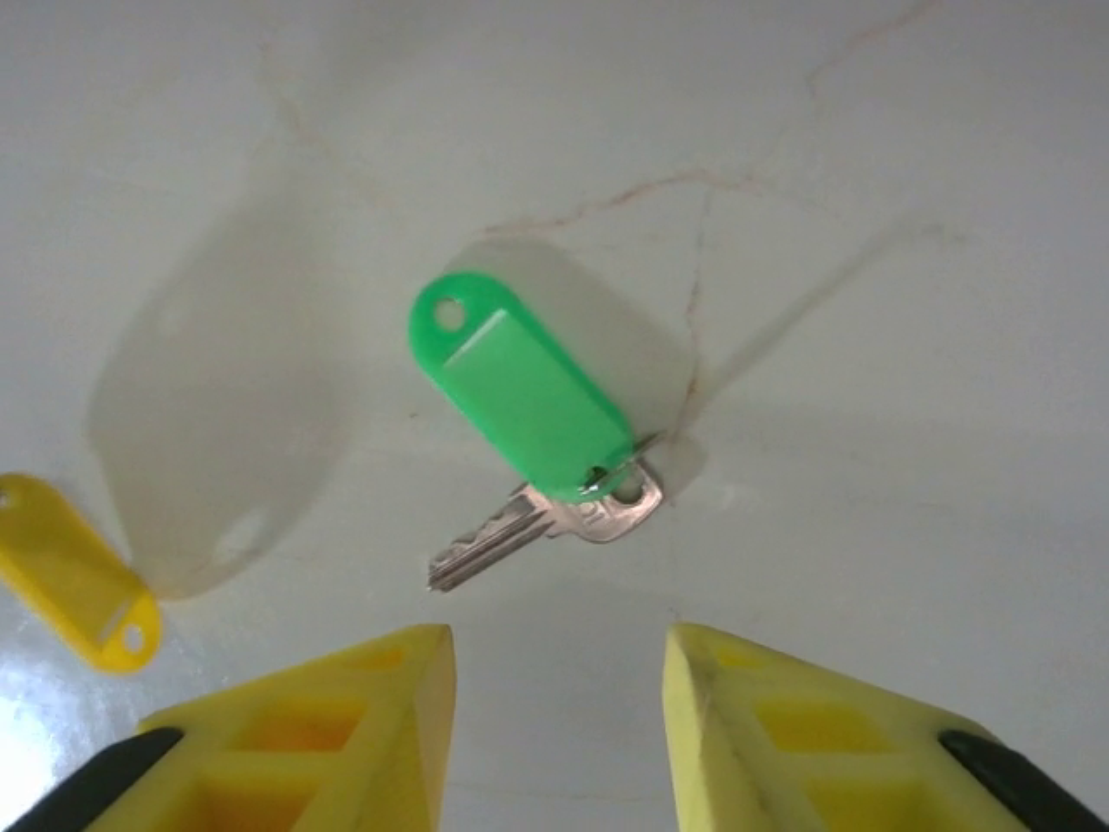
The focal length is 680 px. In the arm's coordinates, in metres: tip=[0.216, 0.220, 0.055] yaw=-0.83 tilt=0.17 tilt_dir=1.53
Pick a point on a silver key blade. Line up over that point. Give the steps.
Silver key blade: pixel (525, 519)
Spot straight below the gripper: (585, 521)
Offset right in the image: about -0.011 m
Offset up in the image: about -0.001 m
Image right, in the arm's axes = (cos(yaw), sin(yaw)) = (cos(-0.83), sin(-0.83)) = (0.675, -0.738)
Image up, in the arm's axes = (-sin(yaw), cos(yaw)) = (0.738, 0.675)
Move = offset right * image right + offset up * image up = -0.011 * (0.675, -0.738) + (-0.001) * (0.738, 0.675) = (-0.008, 0.007) m
Target = tip + move = (0.216, 0.220) + (-0.008, 0.007) = (0.208, 0.227) m
Distance to move = sqrt((-0.008)^2 + 0.007^2) = 0.011 m
Lined up to begin with (within 0.02 m)? 0.011 < 0.02, so yes
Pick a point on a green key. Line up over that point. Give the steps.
Green key: pixel (479, 342)
Spot straight below the gripper: (585, 521)
Offset right in the image: about -0.019 m
Offset up in the image: about 0.035 m
Image right, in the arm's axes = (cos(yaw), sin(yaw)) = (cos(-0.83), sin(-0.83)) = (0.675, -0.738)
Image up, in the arm's axes = (-sin(yaw), cos(yaw)) = (0.738, 0.675)
Move = offset right * image right + offset up * image up = -0.019 * (0.675, -0.738) + 0.035 * (0.738, 0.675) = (0.013, 0.038) m
Target = tip + move = (0.216, 0.220) + (0.013, 0.038) = (0.229, 0.258) m
Distance to move = sqrt(0.013^2 + 0.038^2) = 0.040 m
Lined up to begin with (within 0.02 m)? 0.040 >= 0.02, so no
